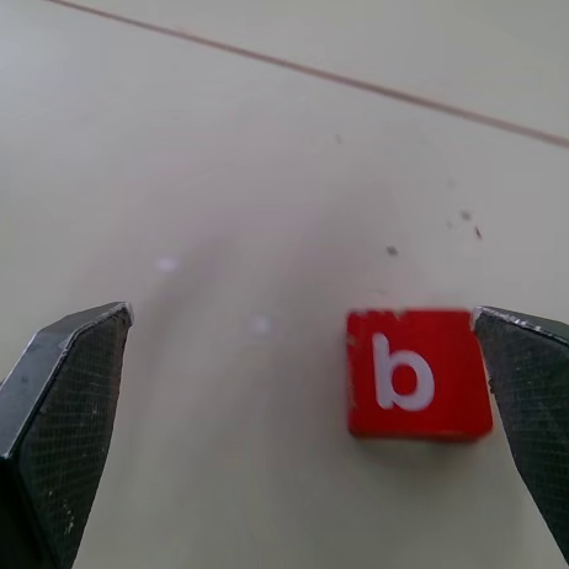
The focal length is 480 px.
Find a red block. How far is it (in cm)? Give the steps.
Pixel: (416, 366)
Edge pixels: (419, 310), (419, 437)
Size in the image = 437 - 310 = 127 px
Physical size ~ 3.3 cm
Distance from the camera = focal length * physical size / size in the image = 480 * 3.3 / 127 = 12.5 cm
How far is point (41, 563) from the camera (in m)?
0.064
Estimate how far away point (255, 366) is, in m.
0.132
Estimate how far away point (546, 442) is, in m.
0.075
